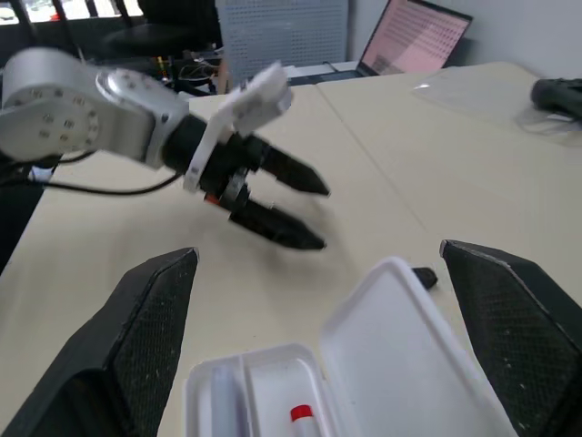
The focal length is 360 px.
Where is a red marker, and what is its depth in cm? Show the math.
Position in the image: (304, 418)
Edge pixels: (292, 424), (315, 419)
Span in pixels = sqrt((315 - 292)^2 + (424 - 419)^2) = 24 px
Actual span: about 1.4 cm
Distance = focal length * actual span / span in pixels = 360 * 1.4 / 24 = 21.0 cm
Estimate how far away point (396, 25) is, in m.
0.96
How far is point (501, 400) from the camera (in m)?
0.07
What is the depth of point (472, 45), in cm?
79.3
